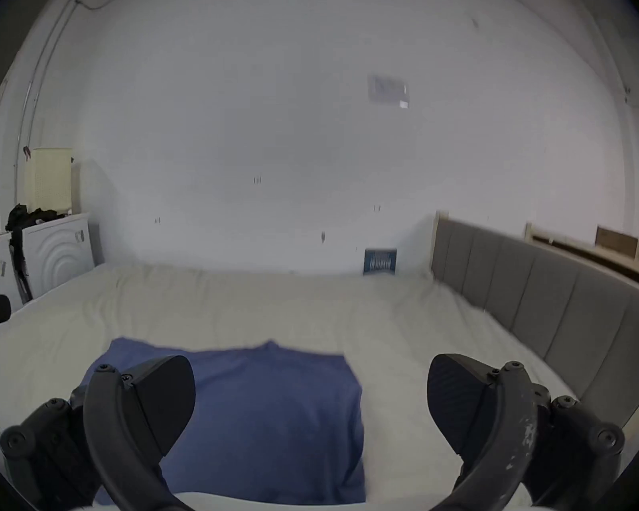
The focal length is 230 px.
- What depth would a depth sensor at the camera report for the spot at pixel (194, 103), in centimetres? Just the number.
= 94.1
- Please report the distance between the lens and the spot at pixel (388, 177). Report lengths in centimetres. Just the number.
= 108.2
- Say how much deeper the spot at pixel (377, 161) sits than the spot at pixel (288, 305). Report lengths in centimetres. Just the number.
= 26.5
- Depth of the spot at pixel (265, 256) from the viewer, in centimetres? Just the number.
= 117.9
